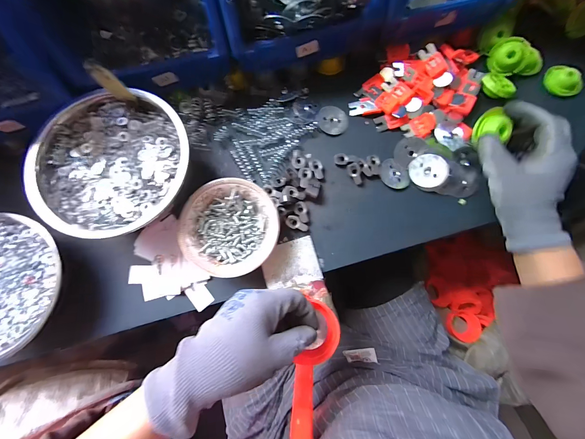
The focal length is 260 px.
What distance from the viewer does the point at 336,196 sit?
0.373m

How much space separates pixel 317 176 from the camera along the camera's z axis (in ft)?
1.207

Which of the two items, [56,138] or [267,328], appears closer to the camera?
[267,328]

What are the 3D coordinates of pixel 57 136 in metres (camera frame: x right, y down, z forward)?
(-0.295, -0.105, 0.321)

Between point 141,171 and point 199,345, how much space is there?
0.716ft

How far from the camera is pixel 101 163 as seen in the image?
32.1 cm

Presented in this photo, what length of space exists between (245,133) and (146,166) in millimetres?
144

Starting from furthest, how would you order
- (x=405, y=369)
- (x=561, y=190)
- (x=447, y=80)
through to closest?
1. (x=405, y=369)
2. (x=447, y=80)
3. (x=561, y=190)

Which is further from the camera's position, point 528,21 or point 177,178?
point 528,21

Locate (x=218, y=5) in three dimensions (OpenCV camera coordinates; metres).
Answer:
(-0.084, -0.244, 0.291)

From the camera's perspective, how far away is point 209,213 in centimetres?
34.0

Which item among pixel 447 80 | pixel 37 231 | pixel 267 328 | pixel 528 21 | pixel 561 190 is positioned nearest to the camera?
pixel 267 328

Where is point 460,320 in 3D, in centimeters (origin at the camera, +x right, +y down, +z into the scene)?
(41.0, 24.7, 62.3)

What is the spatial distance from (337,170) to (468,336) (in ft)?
1.807

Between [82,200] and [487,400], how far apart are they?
679 mm

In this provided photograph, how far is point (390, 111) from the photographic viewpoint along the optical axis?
1.214 feet

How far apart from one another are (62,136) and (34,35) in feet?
0.415

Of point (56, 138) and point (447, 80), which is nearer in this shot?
point (56, 138)

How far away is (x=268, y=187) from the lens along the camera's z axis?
0.364 meters

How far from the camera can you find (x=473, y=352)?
56.5 cm

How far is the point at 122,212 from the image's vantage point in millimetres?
305

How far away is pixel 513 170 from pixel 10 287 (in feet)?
1.946

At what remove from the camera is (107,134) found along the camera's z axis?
323 millimetres
